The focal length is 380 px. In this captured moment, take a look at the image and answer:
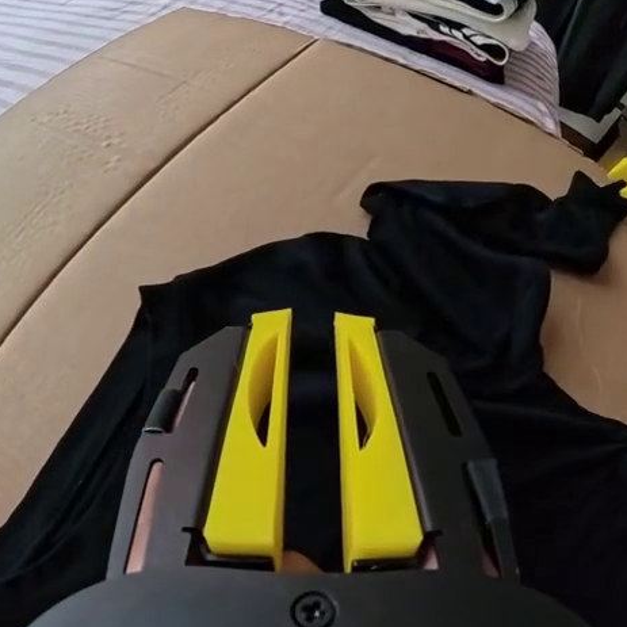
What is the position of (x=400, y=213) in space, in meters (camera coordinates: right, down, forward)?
(0.074, -0.085, 0.313)

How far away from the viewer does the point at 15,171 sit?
0.991ft

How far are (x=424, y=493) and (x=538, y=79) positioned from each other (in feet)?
2.625

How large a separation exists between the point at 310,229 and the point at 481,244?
149 millimetres

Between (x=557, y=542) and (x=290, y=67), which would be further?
(x=290, y=67)

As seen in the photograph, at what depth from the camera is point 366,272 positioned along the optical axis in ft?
0.947

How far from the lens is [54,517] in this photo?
18.3cm

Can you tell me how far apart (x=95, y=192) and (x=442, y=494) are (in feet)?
1.159

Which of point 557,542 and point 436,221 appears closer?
point 557,542

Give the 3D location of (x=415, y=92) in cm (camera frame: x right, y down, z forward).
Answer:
(12.9, -27.6, 42.4)

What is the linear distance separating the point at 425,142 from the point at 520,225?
134mm

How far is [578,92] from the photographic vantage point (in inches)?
46.84

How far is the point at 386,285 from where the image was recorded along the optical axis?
0.937 ft

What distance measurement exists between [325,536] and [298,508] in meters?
0.024

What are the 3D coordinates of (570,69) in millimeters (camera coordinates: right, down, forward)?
(1033, -968, 1135)

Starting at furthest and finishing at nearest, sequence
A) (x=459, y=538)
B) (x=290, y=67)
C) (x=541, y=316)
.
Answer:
(x=290, y=67)
(x=541, y=316)
(x=459, y=538)

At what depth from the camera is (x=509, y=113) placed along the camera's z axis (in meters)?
0.437

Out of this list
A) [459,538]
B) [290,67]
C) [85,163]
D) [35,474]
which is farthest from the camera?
[290,67]

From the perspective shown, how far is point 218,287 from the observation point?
26.4 cm

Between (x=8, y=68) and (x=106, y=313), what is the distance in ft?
1.814

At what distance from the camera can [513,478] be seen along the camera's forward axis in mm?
231

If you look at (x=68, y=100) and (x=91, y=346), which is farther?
(x=68, y=100)

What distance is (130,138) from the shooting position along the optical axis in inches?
13.23
